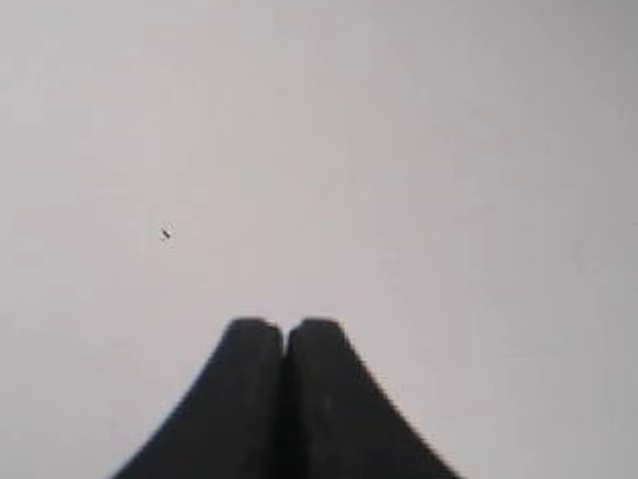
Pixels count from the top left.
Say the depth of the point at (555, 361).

0.384 meters

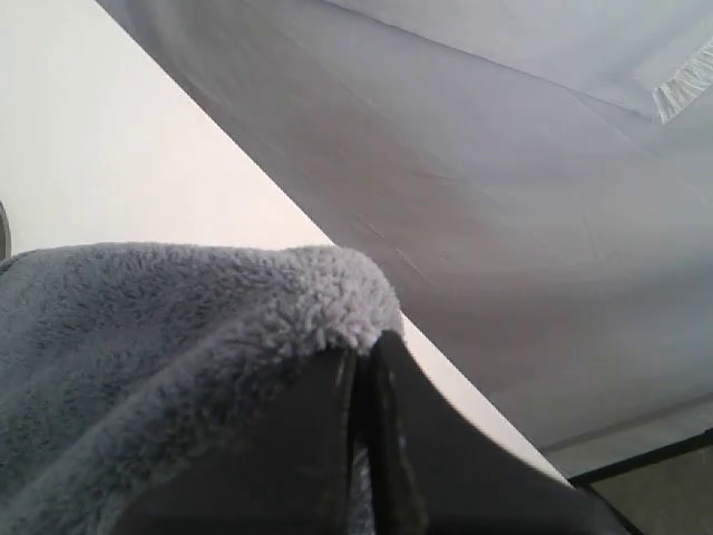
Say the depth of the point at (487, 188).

1.077 meters

